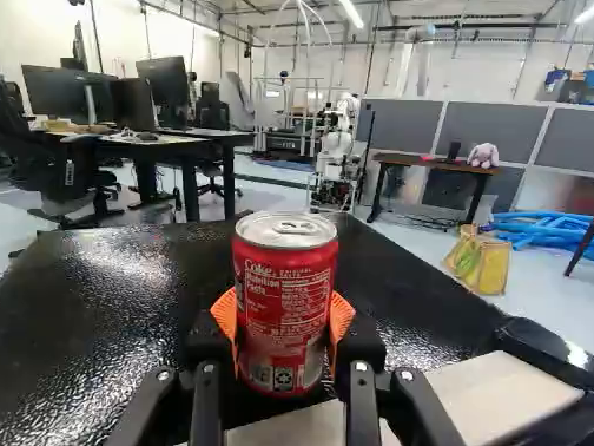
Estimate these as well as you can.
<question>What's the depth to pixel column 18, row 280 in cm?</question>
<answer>Roughly 27 centimetres</answer>
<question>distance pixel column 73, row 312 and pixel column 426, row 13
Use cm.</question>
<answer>Roughly 871 centimetres</answer>
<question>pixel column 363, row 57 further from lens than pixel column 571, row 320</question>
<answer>Yes</answer>
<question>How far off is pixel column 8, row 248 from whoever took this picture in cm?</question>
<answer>Roughly 185 centimetres</answer>
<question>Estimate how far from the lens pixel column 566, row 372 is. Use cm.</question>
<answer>Roughly 20 centimetres</answer>
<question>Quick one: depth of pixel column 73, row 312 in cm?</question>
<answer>Roughly 23 centimetres</answer>
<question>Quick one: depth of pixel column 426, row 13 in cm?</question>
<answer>Roughly 688 centimetres</answer>
